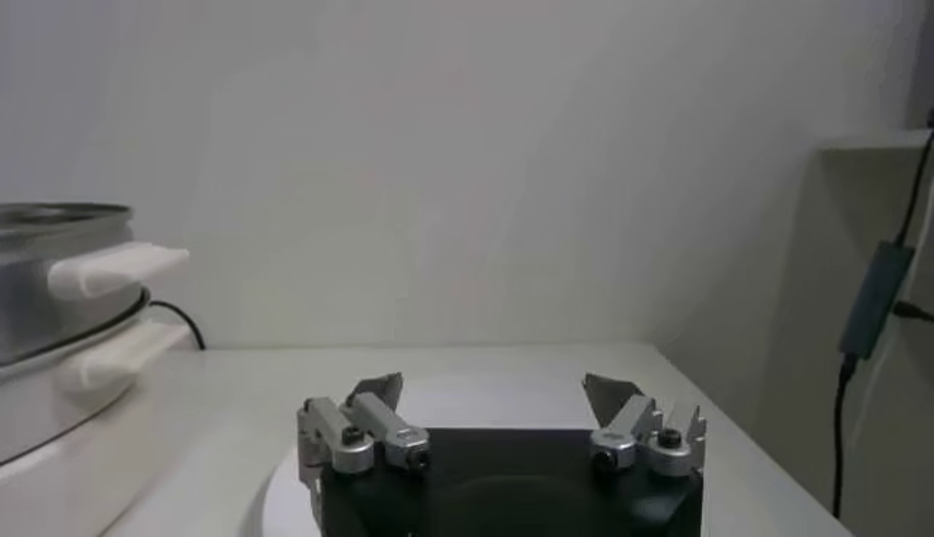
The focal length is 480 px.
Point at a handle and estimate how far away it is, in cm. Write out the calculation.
Position in the image: (89, 275)
Edges: (48, 286), (186, 250)
Apparent span = sqrt((186 - 48)**2 + (286 - 250)**2) = 143 px
Actual span ~ 9.2 cm
Depth = focal length * actual span / apparent span = 480 * 9.2 / 143 = 30.9 cm
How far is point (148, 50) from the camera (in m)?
0.586
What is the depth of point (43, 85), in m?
0.592
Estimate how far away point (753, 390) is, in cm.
70.4
